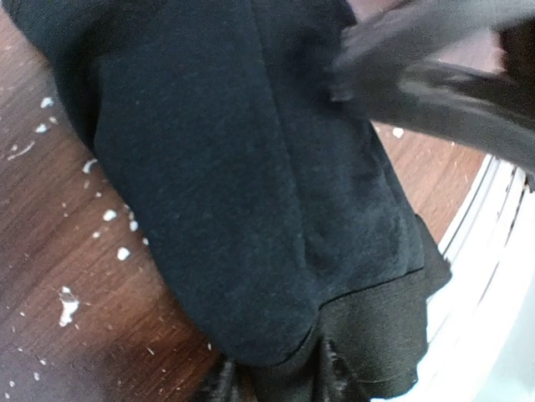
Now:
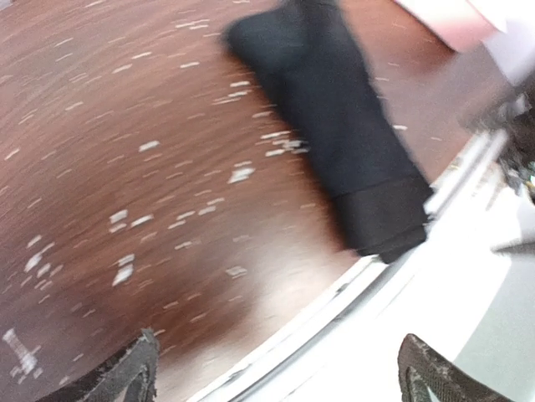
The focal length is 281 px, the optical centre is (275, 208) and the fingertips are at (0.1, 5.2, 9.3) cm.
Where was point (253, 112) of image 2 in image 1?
[67, 169]
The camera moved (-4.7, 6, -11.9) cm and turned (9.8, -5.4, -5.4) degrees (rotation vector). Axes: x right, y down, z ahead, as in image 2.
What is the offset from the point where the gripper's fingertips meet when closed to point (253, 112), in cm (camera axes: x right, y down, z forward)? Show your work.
Match in image 1: (67, 169)
Lens distortion: too large to triangulate
Depth ≈ 19.9 cm
Right of the camera ≈ -1.6 cm
Down from the camera ≈ -7.1 cm
From the fingertips = (right, down, depth) − fingertips = (-1.6, -7.1, 19.9) − (0.1, 5.2, 9.3) = (-1.7, -12.3, 10.6) cm
Between the fingers? no
